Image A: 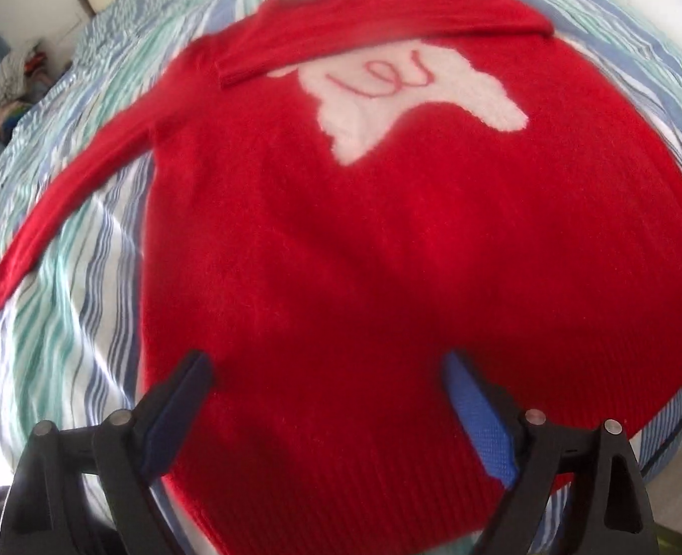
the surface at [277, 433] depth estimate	10.1 centimeters
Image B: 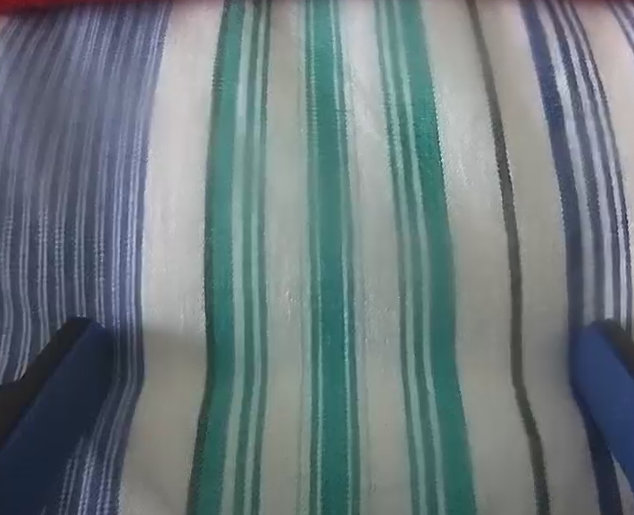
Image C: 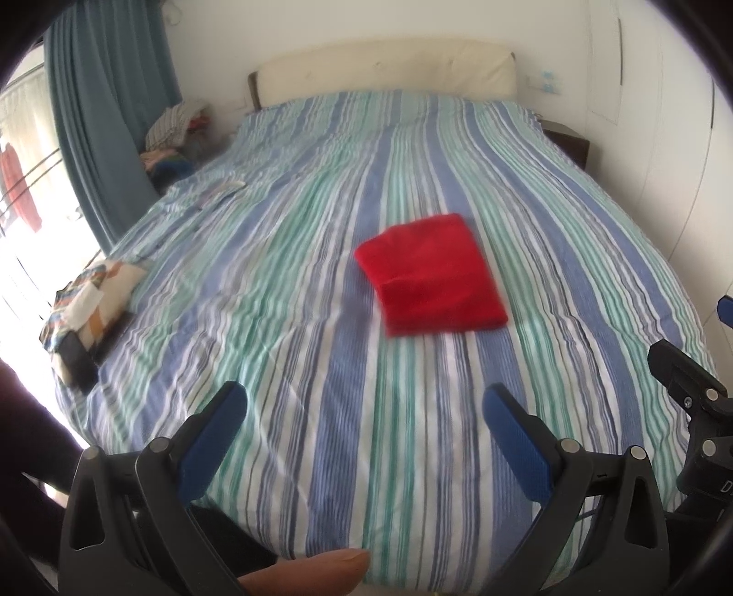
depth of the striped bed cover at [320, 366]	36.1 centimeters
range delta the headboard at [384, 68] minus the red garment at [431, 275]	78.1 centimeters
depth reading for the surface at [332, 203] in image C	65.4 centimeters
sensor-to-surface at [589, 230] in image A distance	10.7 centimeters
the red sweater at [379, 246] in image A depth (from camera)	12.3 centimeters
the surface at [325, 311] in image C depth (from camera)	42.6 centimeters
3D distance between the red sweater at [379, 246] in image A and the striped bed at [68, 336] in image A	19.3 centimeters
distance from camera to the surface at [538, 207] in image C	54.2 centimeters
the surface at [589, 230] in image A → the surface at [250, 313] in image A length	15.5 centimeters
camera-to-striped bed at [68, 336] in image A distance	13.5 centimeters
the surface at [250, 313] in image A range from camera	12.1 centimeters
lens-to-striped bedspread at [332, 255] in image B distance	9.9 centimeters
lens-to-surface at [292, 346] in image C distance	38.4 centimeters
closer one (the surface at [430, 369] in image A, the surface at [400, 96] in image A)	The surface at [430, 369] in image A
